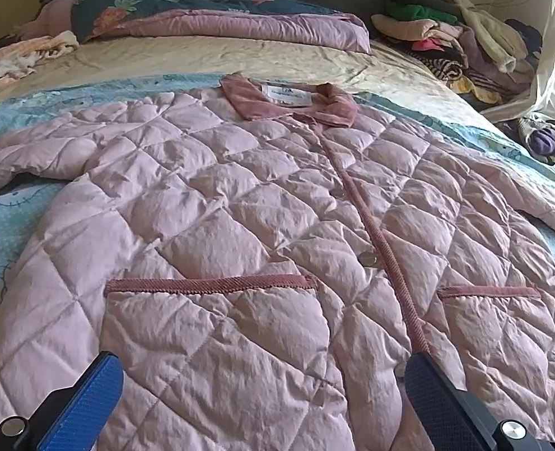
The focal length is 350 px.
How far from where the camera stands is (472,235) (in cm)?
33.0

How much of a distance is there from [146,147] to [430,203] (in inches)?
12.86

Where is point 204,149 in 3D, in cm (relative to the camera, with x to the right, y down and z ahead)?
(-8.4, -9.0, 39.0)

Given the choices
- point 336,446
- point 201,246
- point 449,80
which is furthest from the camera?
point 449,80

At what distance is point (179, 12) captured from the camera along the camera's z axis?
1101 mm

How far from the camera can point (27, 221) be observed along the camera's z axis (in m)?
0.284

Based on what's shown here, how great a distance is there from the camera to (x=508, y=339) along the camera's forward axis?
0.226 m

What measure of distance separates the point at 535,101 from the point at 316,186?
5.929 ft

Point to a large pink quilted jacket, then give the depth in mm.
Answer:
(239,264), 246 mm

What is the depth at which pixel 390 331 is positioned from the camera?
0.222 meters

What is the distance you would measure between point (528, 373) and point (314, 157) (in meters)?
0.328

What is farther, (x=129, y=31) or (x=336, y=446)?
(x=129, y=31)

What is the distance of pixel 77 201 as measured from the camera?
10.63 inches

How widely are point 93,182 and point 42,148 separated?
0.102 m

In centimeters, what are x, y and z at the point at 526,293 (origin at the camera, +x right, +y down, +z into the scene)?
(24.8, 6.0, 27.3)

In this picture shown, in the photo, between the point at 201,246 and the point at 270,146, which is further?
the point at 270,146

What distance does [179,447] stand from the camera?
148 mm

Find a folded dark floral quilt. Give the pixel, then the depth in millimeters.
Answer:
(206, 12), 1130 millimeters

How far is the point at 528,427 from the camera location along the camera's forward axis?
16.7cm
